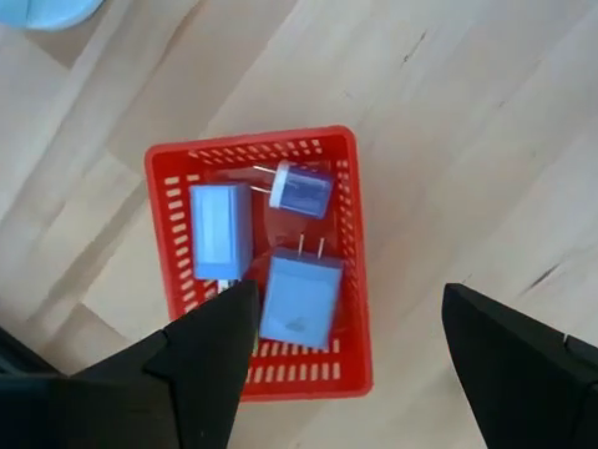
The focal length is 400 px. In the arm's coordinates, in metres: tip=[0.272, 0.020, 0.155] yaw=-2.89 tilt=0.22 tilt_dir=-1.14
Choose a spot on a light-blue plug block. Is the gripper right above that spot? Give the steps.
Light-blue plug block: pixel (221, 200)
Spot straight below the gripper: (337, 225)
Gap right in the image ≈ -0.064 m
Gap up in the image ≈ 0.020 m
Image right, in the arm's axes = (cos(yaw), sin(yaw)) = (cos(-2.89), sin(-2.89)) = (-0.969, -0.249)
Image up, in the arm's axes = (-sin(yaw), cos(yaw)) = (0.249, -0.969)
Move = gap right × image right + gap up × image up = -0.064 × (-0.969, -0.249) + 0.020 × (0.249, -0.969) = (0.067, -0.003) m
Goal = tip + move = (0.272, 0.020) + (0.067, -0.003) = (0.339, 0.017) m
Distance to move = √(0.067² + (-0.003)²) = 0.067 m
Lined up (within 0.02 m)? 0.067 ≥ 0.02, so no
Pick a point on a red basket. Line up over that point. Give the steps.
Red basket: pixel (295, 372)
Spot straight below the gripper: (337, 225)
Gap right in the image ≈ -0.025 m
Gap up in the image ≈ -0.088 m
Image right, in the arm's axes = (cos(yaw), sin(yaw)) = (cos(-2.89), sin(-2.89)) = (-0.969, -0.249)
Image up, in the arm's axes = (-sin(yaw), cos(yaw)) = (0.249, -0.969)
Move = gap right × image right + gap up × image up = -0.025 × (-0.969, -0.249) + (-0.088) × (0.249, -0.969) = (0.002, 0.091) m
Goal = tip + move = (0.272, 0.020) + (0.002, 0.091) = (0.274, 0.111) m
Distance to move = √(0.002² + 0.091²) = 0.091 m
Already lined up (within 0.02 m)? 0.091 ≥ 0.02, so no
